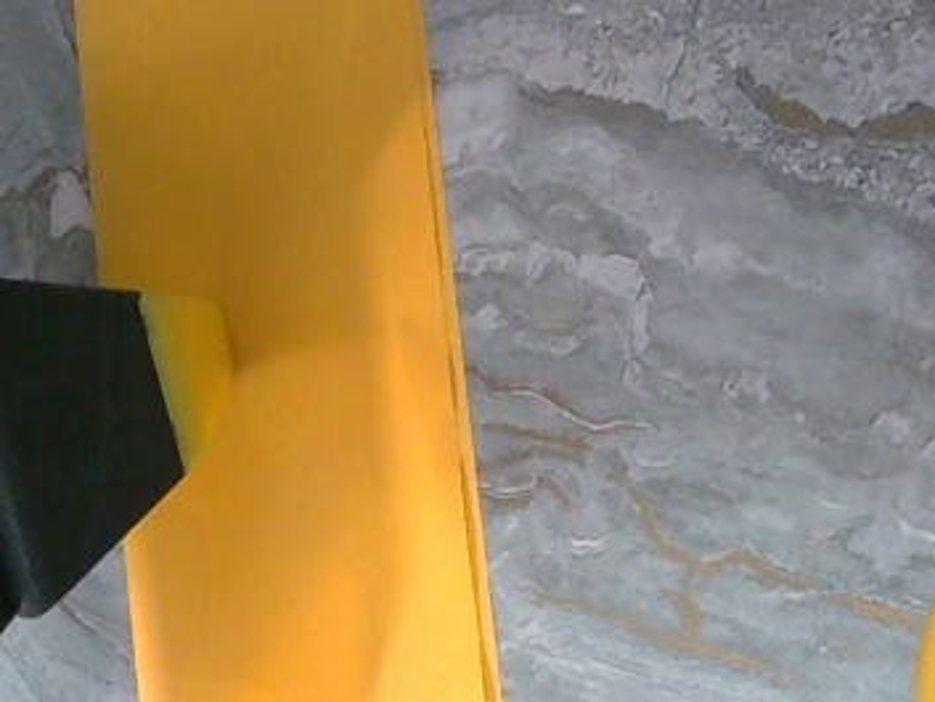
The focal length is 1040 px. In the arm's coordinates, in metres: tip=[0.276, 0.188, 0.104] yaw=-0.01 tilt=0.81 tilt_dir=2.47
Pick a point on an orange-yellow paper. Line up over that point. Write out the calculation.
Orange-yellow paper: pixel (308, 578)
Going straight down, the gripper lands at: (799, 484)
Error right in the image ≈ -0.110 m
Error up in the image ≈ -0.032 m
Image right, in the arm's axes = (cos(yaw), sin(yaw)) = (cos(-0.01), sin(-0.01)) = (1.000, -0.010)
Image up, in the arm's axes = (-sin(yaw), cos(yaw)) = (0.010, 1.000)
Move = error right × image right + error up × image up = -0.110 × (1.000, -0.010) + (-0.032) × (0.010, 1.000) = (-0.110, -0.031) m
Goal = tip + move = (0.276, 0.188) + (-0.110, -0.031) = (0.166, 0.157) m
Length of the move = √((-0.110)² + (-0.031)²) = 0.114 m
Lined up before the move (within 0.02 m)? 0.114 ≥ 0.02, so no
